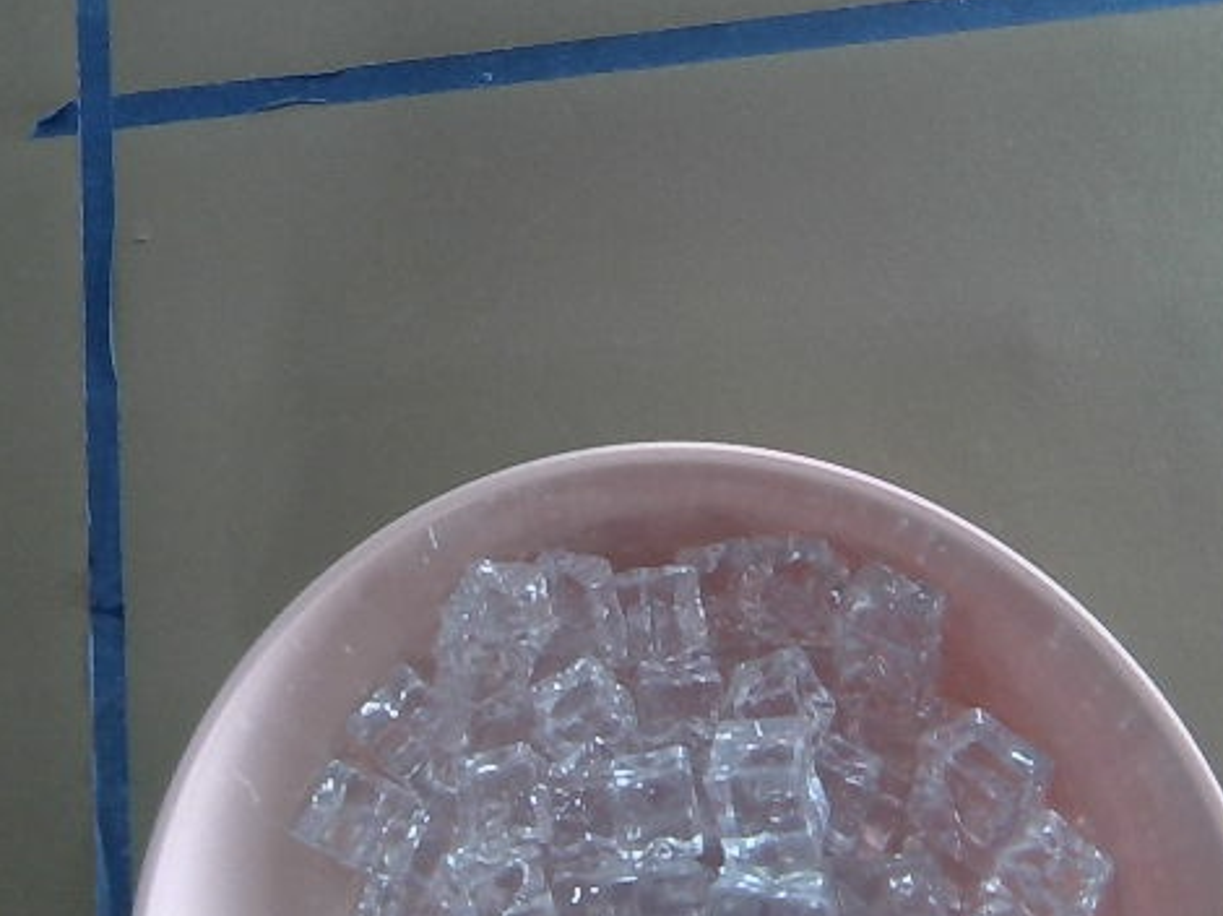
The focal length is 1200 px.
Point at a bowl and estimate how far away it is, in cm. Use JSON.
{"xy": [235, 891], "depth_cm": 25.1}
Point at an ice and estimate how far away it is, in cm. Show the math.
Pixel: (766, 797)
Edge pixels: (765, 722), (765, 867)
Size in pixels = 867 - 722 = 145 px
Real size ≈ 3.0 cm
Distance from the camera = focal length * real size / size in pixels = 1200 * 3.0 / 145 = 24.8 cm
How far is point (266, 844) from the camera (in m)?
0.26
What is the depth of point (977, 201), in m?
0.32
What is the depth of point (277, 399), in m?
0.33
